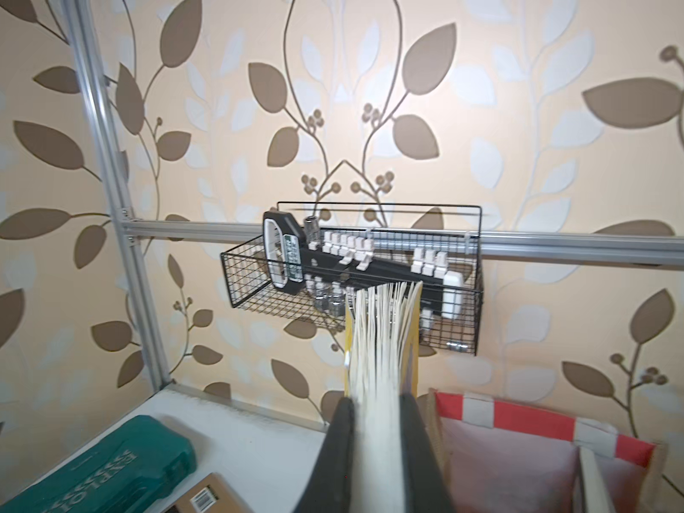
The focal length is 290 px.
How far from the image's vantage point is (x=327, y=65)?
0.491m

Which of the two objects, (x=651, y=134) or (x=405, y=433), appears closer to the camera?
(x=405, y=433)

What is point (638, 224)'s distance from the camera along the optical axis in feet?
1.173

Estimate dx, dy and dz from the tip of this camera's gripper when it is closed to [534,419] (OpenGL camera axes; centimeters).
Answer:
(23.2, -14.1, -24.6)

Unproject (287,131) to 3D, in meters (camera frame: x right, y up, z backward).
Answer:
(-0.100, 0.223, -0.556)

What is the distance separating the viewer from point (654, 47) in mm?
310

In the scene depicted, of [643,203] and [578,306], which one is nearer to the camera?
[643,203]

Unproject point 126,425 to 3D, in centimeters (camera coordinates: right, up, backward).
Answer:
(-46.8, -34.4, -68.3)

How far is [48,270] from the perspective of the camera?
668 millimetres

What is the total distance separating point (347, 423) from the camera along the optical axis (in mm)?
80

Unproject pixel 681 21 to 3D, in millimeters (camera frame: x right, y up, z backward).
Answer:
(400, 258, -295)

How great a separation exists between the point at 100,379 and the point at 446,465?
81.8cm

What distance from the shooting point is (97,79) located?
706mm

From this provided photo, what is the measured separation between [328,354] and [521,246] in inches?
17.25

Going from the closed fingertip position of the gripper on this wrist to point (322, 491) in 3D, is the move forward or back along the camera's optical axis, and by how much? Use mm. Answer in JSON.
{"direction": "back", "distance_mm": 35}

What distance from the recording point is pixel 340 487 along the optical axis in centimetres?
6.1

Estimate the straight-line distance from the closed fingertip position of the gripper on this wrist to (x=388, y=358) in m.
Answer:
0.018

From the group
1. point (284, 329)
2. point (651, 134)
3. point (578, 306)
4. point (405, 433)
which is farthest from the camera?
point (284, 329)

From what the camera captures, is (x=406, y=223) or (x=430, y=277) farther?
(x=406, y=223)

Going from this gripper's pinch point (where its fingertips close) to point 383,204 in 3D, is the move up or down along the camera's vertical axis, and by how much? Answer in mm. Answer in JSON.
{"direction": "up", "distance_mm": 131}

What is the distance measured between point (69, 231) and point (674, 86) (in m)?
1.087

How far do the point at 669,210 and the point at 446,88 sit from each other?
34.0 cm

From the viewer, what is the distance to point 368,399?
9.0 cm

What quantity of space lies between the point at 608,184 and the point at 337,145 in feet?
1.372

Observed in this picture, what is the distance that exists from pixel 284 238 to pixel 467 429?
0.369m

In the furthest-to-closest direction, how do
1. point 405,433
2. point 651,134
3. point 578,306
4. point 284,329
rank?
point 284,329 → point 578,306 → point 651,134 → point 405,433

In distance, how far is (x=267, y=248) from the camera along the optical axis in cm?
49.4
